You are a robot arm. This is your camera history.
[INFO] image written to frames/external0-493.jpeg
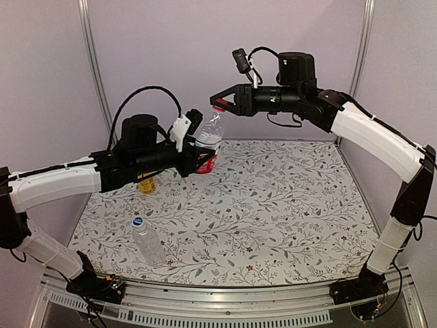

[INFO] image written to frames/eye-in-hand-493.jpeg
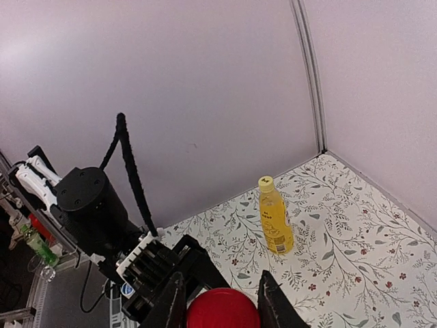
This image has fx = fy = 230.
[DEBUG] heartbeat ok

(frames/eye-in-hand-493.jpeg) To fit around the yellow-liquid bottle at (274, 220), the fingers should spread 5.3 centimetres.
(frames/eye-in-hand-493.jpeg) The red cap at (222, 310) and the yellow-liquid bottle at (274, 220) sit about 40.8 centimetres from each other.
